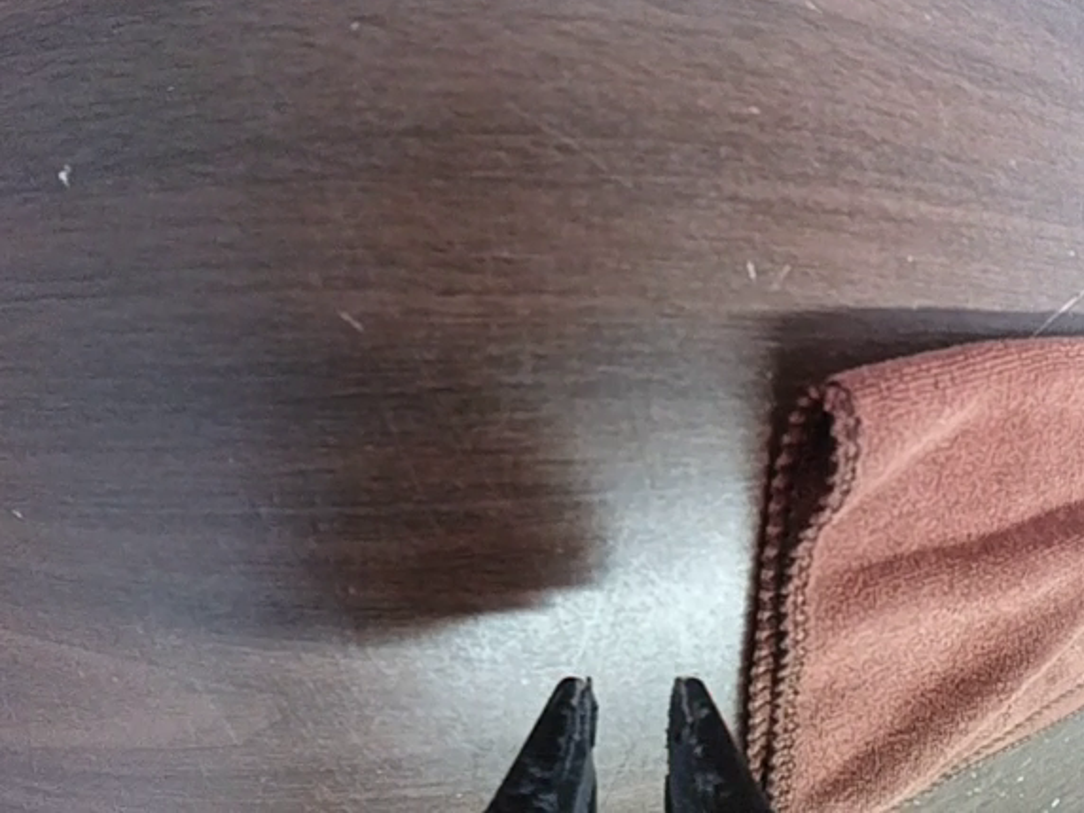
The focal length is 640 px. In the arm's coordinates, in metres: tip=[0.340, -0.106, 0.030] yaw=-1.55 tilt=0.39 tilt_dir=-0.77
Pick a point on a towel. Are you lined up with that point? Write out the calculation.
Towel: at (988, 529)
Going straight down, the gripper lands at: (593, 634)
Error right in the picture ≈ 0.098 m
Error up in the picture ≈ 0.009 m
Picture right, in the arm's axes = (cos(yaw), sin(yaw)) = (cos(-1.55), sin(-1.55)) = (0.021, -1.000)
Picture up, in the arm's axes = (-sin(yaw), cos(yaw)) = (1.000, 0.021)
Move = error right * picture right + error up * picture up = 0.098 * (0.021, -1.000) + 0.009 * (1.000, 0.021) = (0.011, -0.098) m
New position = tip + move = (0.340, -0.106) + (0.011, -0.098) = (0.351, -0.204) m
Length of the move = sqrt(0.011^2 + (-0.098)^2) = 0.099 m
Lined up (within 0.02 m)? 0.099 >= 0.02, so no
